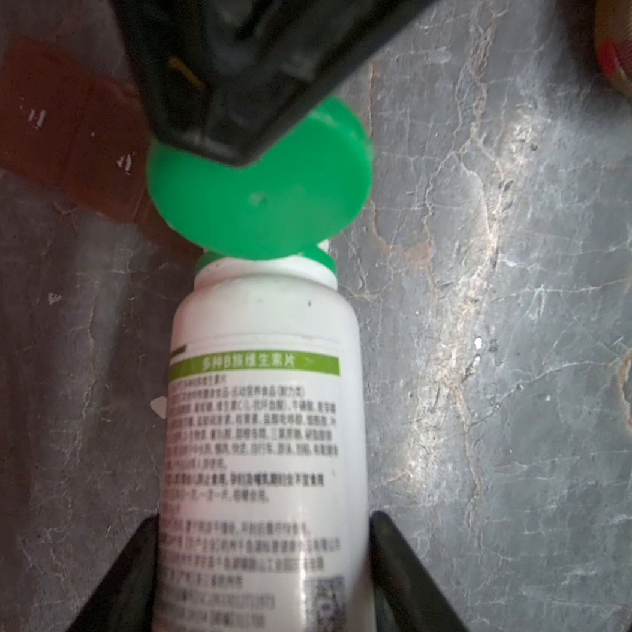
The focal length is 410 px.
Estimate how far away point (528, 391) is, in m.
0.158
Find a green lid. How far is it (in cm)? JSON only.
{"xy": [261, 211], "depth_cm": 7.5}
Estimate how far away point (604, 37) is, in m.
0.128
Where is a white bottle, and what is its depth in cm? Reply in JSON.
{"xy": [265, 571], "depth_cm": 7.1}
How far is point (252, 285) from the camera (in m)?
0.088
